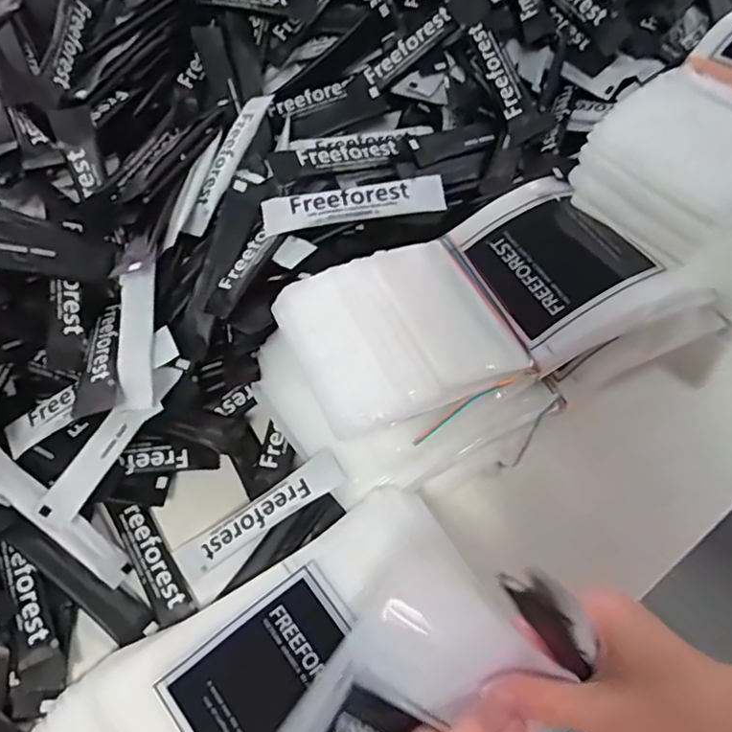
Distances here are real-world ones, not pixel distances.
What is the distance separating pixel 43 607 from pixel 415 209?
1.106 ft

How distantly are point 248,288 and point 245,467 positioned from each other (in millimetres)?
118

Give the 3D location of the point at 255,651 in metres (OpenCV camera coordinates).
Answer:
(-0.063, 0.163, 0.329)

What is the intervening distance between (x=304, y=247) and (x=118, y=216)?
4.80 inches

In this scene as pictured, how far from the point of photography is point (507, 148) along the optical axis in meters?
0.454

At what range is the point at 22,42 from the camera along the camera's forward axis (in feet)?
1.415

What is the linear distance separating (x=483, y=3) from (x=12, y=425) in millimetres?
456

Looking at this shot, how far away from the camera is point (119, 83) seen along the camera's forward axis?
0.427 meters

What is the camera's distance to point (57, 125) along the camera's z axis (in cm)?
37.5

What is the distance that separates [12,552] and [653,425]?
1.176 m

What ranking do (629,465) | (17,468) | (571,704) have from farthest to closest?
(629,465) > (17,468) > (571,704)

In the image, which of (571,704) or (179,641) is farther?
(179,641)

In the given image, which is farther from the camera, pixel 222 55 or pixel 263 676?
pixel 222 55

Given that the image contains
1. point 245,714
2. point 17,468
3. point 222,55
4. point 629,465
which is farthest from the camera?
point 629,465

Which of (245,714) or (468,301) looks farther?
(468,301)

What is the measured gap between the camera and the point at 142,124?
1.458 feet

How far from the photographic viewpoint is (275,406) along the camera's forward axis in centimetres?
38.3

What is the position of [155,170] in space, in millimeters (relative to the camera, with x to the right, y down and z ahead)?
(-139, -129, 391)

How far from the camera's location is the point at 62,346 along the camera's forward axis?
37.1cm

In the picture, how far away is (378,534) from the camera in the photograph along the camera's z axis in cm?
33.6

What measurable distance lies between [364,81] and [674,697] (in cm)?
46.6

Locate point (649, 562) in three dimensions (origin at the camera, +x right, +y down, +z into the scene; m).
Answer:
(0.649, 0.453, 1.350)

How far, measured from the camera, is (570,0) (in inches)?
18.61
